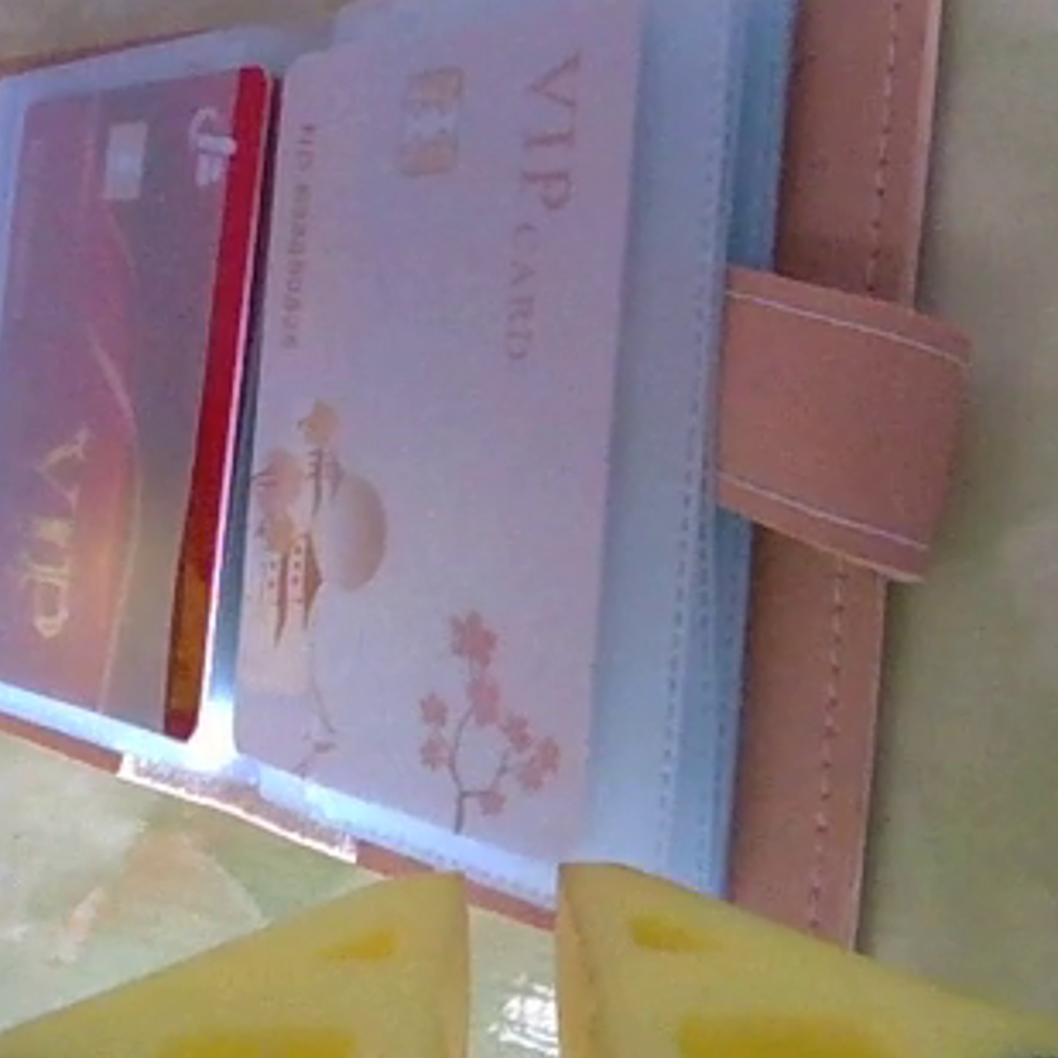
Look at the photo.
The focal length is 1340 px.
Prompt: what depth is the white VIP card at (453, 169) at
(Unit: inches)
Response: Roughly 5.6 inches.

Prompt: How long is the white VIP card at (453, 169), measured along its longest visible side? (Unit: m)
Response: around 0.085 meters

